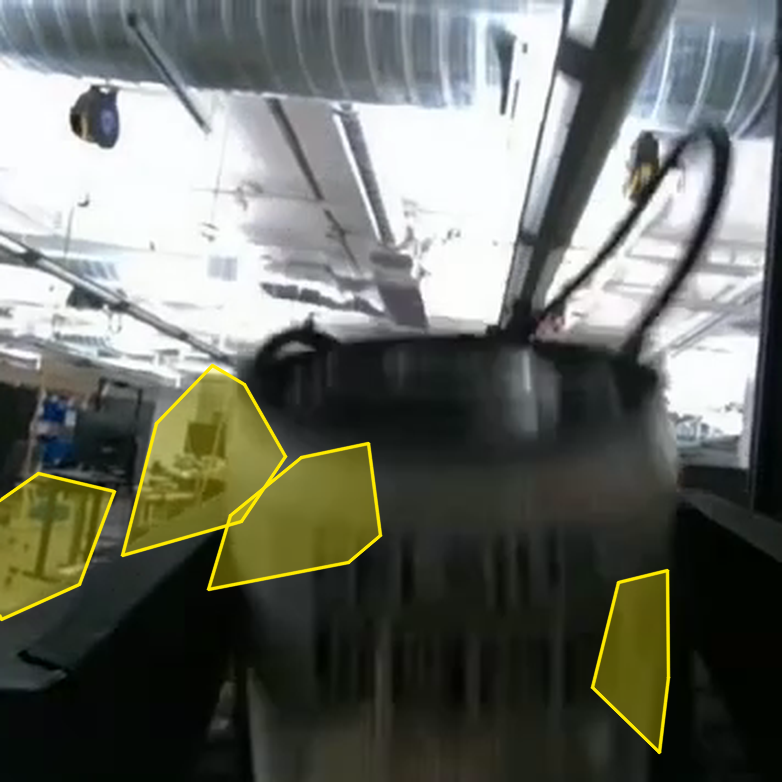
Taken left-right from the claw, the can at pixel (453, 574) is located four millimetres to the left.
